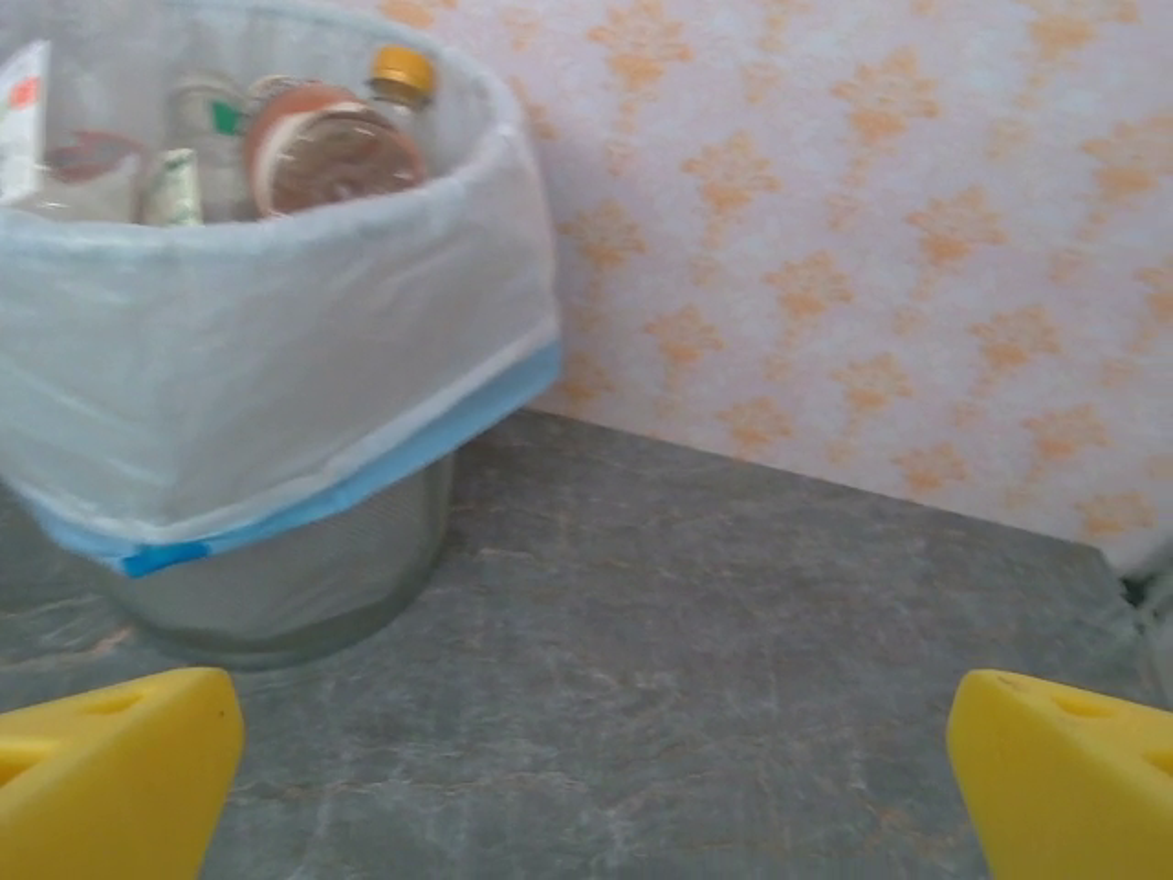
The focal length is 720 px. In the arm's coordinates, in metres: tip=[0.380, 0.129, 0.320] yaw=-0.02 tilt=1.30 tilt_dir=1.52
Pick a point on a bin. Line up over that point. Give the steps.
Bin: pixel (275, 378)
Spot straight below the gripper: below the picture
Error right in the picture ≈ -0.100 m
Error up in the picture ≈ 0.146 m
Picture right, in the arm's axes = (cos(yaw), sin(yaw)) = (cos(-0.02), sin(-0.02)) = (1.000, -0.020)
Picture up, in the arm's axes = (-sin(yaw), cos(yaw)) = (0.020, 1.000)
Move = error right × picture right + error up × picture up = -0.100 × (1.000, -0.020) + 0.146 × (0.020, 1.000) = (-0.097, 0.148) m
New position = tip + move = (0.380, 0.129) + (-0.097, 0.148) = (0.283, 0.277) m
Distance to move = √((-0.097)² + 0.148²) = 0.177 m
Already lined up (within 0.02 m)? 0.177 ≥ 0.02, so no
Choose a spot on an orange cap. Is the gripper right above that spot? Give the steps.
Orange cap: pixel (400, 72)
Spot straight below the gripper: below the picture
Error right in the picture ≈ -0.095 m
Error up in the picture ≈ 0.335 m
Picture right, in the arm's axes = (cos(yaw), sin(yaw)) = (cos(-0.02), sin(-0.02)) = (1.000, -0.020)
Picture up, in the arm's axes = (-sin(yaw), cos(yaw)) = (0.020, 1.000)
Move = error right × picture right + error up × picture up = -0.095 × (1.000, -0.020) + 0.335 × (0.020, 1.000) = (-0.088, 0.337) m
New position = tip + move = (0.380, 0.129) + (-0.088, 0.337) = (0.292, 0.466) m
Distance to move = √((-0.088)² + 0.337²) = 0.348 m
Lined up (within 0.02 m)? 0.348 ≥ 0.02, so no
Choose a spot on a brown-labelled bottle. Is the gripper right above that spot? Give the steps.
Brown-labelled bottle: pixel (336, 158)
Spot straight below the gripper: below the picture
Error right in the picture ≈ -0.087 m
Error up in the picture ≈ 0.194 m
Picture right, in the arm's axes = (cos(yaw), sin(yaw)) = (cos(-0.02), sin(-0.02)) = (1.000, -0.020)
Picture up, in the arm's axes = (-sin(yaw), cos(yaw)) = (0.020, 1.000)
Move = error right × picture right + error up × picture up = -0.087 × (1.000, -0.020) + 0.194 × (0.020, 1.000) = (-0.083, 0.196) m
New position = tip + move = (0.380, 0.129) + (-0.083, 0.196) = (0.297, 0.325) m
Distance to move = √((-0.083)² + 0.196²) = 0.213 m
Lined up (within 0.02 m)? 0.213 ≥ 0.02, so no
